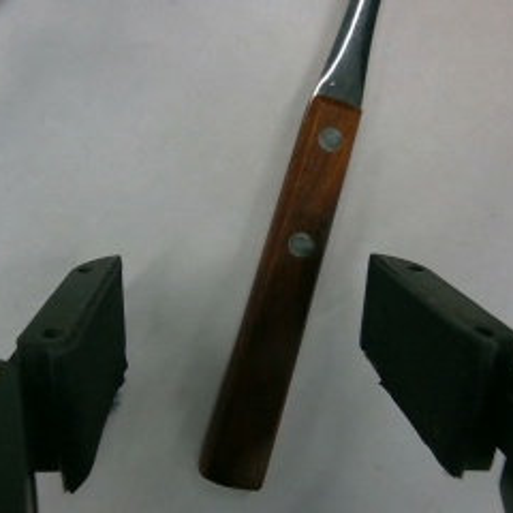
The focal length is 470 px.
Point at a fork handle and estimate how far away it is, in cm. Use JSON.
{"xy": [283, 289], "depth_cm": 9.9}
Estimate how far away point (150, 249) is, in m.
0.120
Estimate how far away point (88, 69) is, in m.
0.120
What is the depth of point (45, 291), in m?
0.119
